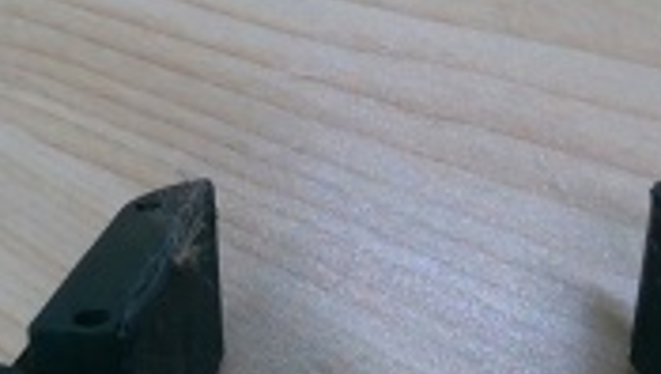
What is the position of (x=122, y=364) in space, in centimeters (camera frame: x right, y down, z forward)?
(-1.6, 1.4, 6.5)

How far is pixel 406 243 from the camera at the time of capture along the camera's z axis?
116 mm

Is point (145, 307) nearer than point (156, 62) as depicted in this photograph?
Yes

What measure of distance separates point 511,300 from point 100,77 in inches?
2.86

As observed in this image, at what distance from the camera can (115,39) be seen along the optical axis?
0.448 feet

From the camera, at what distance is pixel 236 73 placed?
13.2cm

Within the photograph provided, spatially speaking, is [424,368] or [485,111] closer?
[424,368]

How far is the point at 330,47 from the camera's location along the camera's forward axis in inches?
5.30

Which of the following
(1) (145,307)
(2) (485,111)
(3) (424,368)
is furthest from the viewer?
(2) (485,111)

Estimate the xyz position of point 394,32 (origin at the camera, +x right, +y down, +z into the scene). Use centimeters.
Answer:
(1.1, -2.5, 13.6)

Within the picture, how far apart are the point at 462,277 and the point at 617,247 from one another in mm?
23

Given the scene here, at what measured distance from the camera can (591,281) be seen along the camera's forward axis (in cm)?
11.2

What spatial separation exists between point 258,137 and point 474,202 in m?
0.034

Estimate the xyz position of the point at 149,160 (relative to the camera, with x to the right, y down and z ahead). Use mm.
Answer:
(-27, -4, 124)

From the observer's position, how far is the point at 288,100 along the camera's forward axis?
12.9 centimetres

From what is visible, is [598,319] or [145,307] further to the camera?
[598,319]

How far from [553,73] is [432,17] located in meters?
0.022

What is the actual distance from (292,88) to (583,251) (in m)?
0.051

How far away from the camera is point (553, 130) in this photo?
12.5cm

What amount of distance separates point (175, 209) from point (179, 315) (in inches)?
0.48

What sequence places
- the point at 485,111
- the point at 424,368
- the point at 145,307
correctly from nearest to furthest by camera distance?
1. the point at 145,307
2. the point at 424,368
3. the point at 485,111

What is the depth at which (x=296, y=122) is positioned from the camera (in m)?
0.127

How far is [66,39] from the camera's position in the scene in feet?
0.449
